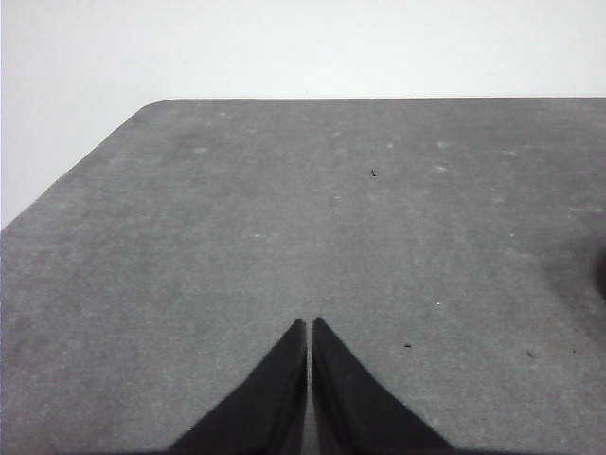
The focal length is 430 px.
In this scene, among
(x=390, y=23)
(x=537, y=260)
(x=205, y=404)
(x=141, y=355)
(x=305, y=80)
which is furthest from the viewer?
(x=305, y=80)

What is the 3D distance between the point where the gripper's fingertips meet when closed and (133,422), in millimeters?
157

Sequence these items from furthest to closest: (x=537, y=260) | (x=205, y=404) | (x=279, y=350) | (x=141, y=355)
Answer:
(x=537, y=260), (x=141, y=355), (x=205, y=404), (x=279, y=350)

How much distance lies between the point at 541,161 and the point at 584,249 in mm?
171

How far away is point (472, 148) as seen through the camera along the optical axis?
0.525 metres

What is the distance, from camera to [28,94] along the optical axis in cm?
69.2

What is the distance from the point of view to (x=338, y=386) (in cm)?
8.4

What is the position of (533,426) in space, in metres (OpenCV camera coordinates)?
(0.115, 0.102, 0.222)

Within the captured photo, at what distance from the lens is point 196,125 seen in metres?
0.606

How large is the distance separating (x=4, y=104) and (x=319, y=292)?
0.681 metres

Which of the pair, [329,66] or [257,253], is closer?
[257,253]

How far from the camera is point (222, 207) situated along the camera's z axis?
0.414 m

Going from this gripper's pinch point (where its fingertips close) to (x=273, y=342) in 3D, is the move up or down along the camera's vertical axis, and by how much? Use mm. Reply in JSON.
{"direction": "down", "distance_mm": 43}

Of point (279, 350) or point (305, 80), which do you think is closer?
point (279, 350)

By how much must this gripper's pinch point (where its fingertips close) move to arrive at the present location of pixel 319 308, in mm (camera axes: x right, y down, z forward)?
(6, 26, 172)

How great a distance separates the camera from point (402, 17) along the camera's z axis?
632 millimetres

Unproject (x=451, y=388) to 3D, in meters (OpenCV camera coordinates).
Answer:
(0.079, 0.089, 0.241)

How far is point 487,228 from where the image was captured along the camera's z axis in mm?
376

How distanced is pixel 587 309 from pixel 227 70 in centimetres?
58.3

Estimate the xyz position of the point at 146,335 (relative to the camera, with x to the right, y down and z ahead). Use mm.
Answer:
(-105, 69, 278)

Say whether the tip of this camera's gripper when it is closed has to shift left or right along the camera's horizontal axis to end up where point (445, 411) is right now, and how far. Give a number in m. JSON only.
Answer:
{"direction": "right", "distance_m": 0.071}

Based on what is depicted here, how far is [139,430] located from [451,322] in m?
0.195

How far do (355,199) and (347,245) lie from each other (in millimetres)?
77

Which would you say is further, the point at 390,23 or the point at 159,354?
the point at 390,23

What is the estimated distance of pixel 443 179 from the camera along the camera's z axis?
1.491 ft

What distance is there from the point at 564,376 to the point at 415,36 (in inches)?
21.47

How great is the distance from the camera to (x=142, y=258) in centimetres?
34.6
